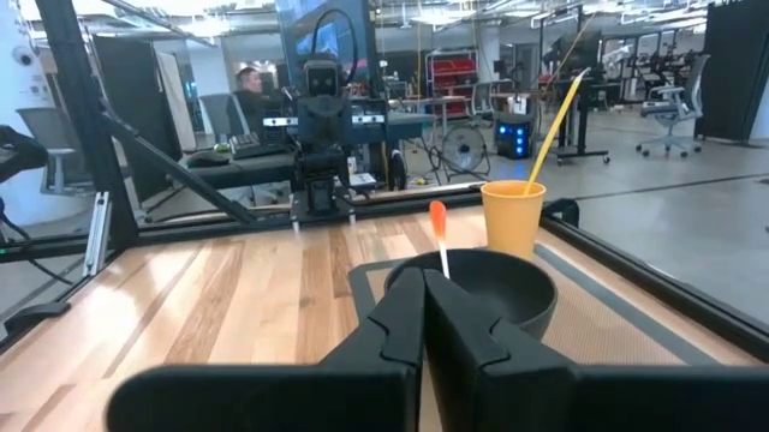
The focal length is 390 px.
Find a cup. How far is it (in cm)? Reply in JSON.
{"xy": [511, 209], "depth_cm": 48.5}
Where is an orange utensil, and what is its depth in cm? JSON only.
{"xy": [436, 205], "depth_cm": 44.7}
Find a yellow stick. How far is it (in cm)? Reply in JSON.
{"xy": [535, 169], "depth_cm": 47.6}
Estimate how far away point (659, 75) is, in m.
5.026
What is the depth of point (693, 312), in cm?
39.1
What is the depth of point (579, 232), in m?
0.586
